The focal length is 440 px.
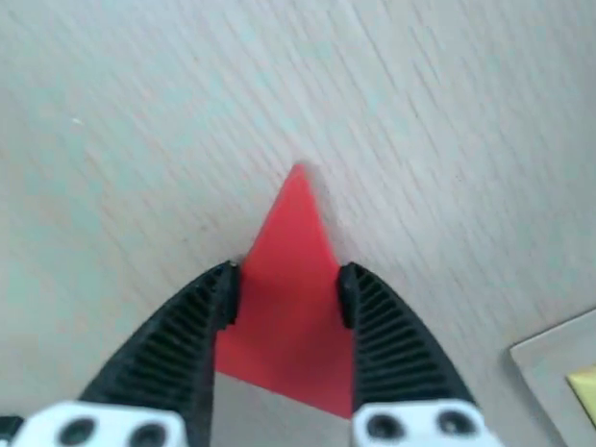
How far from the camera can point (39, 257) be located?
123 mm

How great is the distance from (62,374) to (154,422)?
0.09 meters

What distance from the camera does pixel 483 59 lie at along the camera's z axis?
97 mm

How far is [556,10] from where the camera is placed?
3.62 inches

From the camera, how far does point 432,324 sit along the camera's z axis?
130 mm

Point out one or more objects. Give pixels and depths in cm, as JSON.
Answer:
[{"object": "red wooden triangle", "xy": [287, 284], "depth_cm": 11.9}, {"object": "tabletop", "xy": [137, 110], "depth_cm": 10.3}]

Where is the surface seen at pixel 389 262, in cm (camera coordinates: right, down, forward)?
(2.5, 1.1, 12.1)

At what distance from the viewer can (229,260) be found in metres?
0.12

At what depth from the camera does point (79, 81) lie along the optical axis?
10.1cm

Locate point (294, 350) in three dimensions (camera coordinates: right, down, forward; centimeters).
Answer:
(-0.1, 3.7, 12.9)

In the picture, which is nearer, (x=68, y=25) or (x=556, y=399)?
(x=68, y=25)

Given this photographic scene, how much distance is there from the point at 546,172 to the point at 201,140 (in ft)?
0.28

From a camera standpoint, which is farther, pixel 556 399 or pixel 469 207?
pixel 556 399

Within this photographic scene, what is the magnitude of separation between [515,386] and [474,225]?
6.2 cm

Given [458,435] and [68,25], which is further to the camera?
[68,25]

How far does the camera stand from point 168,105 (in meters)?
0.10

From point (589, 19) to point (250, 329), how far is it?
4.38 inches

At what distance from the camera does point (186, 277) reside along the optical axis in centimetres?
12.5
